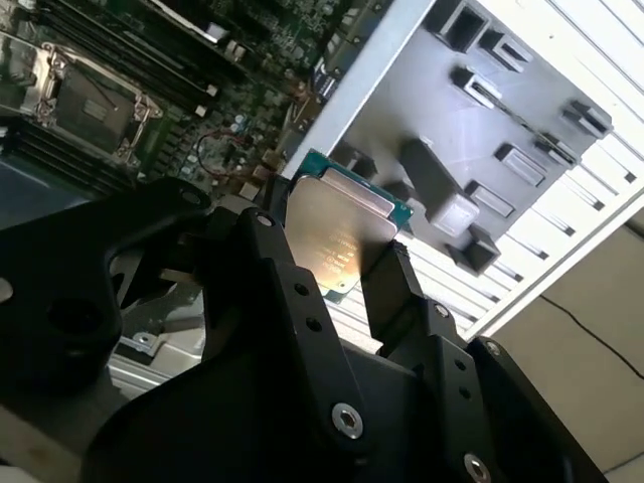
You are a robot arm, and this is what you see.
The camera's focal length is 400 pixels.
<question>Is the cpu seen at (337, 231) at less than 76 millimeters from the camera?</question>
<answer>no</answer>
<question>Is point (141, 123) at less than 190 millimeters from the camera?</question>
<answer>no</answer>
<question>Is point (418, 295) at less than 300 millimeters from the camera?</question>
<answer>yes</answer>
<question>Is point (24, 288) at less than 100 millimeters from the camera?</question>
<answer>yes</answer>
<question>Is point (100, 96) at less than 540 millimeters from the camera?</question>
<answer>yes</answer>
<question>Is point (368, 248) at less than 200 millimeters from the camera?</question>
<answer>yes</answer>
